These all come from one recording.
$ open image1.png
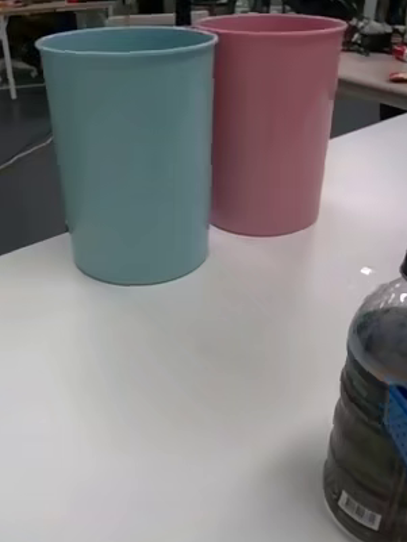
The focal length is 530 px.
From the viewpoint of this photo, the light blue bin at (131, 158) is 459 mm away.
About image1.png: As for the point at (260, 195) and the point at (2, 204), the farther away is the point at (2, 204).
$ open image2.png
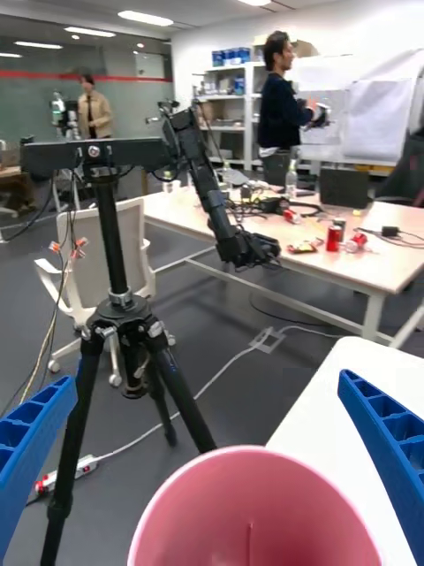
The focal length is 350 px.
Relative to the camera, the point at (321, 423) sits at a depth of 574 mm.
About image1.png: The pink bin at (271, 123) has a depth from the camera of 543 mm.
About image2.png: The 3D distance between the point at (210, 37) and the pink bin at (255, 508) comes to 7609 mm.
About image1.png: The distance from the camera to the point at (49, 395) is 404 mm.
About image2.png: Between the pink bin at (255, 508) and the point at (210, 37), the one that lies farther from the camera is the point at (210, 37).
